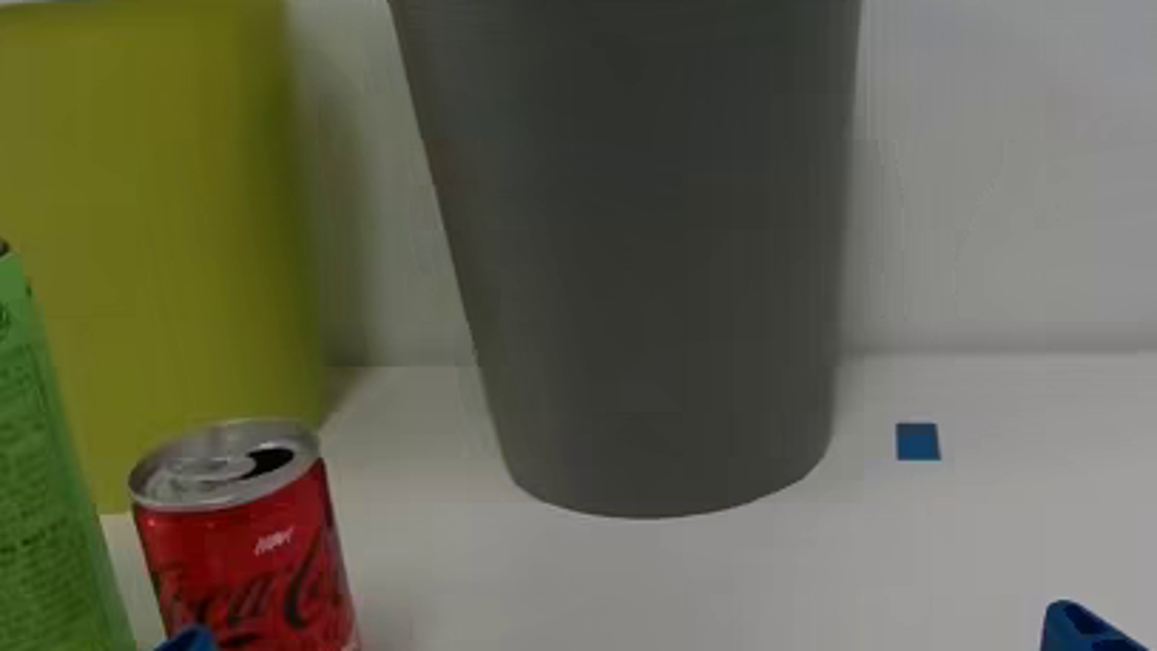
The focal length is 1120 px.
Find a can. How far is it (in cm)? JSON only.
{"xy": [254, 615], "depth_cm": 30.3}
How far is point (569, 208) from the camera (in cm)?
41.6
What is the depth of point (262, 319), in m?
0.523
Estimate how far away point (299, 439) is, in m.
0.325
